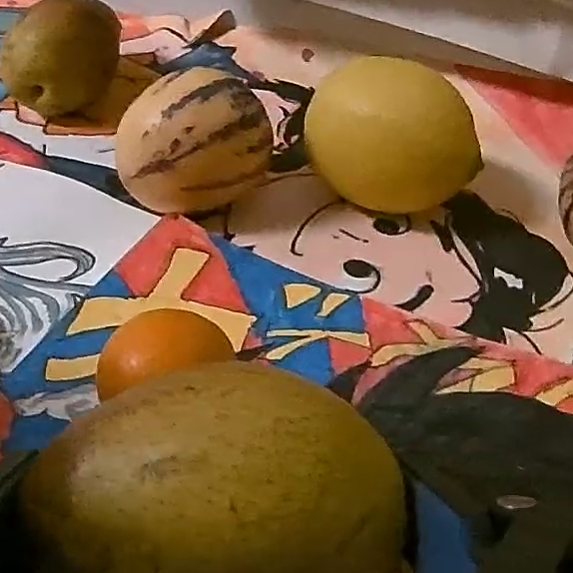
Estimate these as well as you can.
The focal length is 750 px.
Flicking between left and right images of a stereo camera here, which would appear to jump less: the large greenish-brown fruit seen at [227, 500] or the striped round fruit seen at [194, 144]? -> the striped round fruit
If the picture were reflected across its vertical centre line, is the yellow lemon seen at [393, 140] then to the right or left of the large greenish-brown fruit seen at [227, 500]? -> left
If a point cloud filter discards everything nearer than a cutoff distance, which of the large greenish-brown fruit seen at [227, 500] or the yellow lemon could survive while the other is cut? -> the yellow lemon
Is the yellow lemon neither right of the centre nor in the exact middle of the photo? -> no
